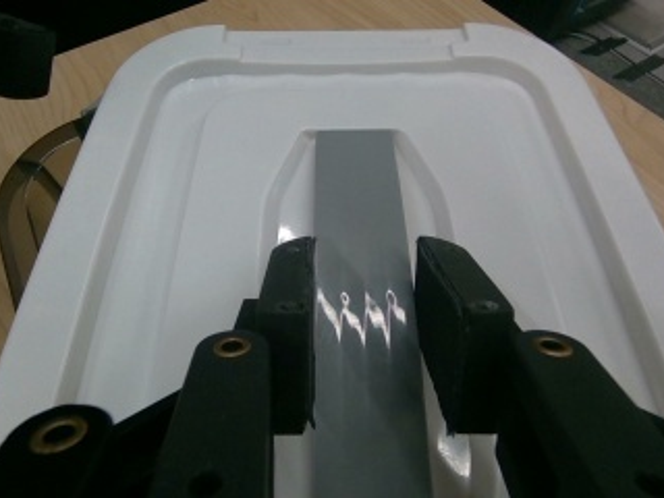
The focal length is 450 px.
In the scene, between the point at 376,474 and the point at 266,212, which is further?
the point at 266,212

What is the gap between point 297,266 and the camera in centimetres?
8.3

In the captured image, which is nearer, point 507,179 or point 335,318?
point 335,318

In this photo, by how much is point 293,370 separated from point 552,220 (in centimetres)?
8.9

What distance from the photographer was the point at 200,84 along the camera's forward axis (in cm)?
16.5

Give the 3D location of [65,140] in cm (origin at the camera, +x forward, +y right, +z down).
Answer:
(16.0, -9.5, -3.9)

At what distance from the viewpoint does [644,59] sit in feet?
4.660

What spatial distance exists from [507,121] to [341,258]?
0.288ft

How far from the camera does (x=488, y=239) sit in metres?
0.122

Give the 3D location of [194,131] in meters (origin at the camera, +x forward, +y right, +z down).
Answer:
(0.154, -0.047, -0.040)

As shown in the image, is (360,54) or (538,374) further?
(360,54)

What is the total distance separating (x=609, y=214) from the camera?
0.112m

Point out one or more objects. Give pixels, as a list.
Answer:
- lid (181, 177)
- flat grey handle (355, 196)

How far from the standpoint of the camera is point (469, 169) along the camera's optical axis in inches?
5.44

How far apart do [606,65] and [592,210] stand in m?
1.605

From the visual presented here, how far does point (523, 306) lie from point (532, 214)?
0.031 meters

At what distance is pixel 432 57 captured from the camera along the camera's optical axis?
0.163 m

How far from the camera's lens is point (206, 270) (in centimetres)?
12.1
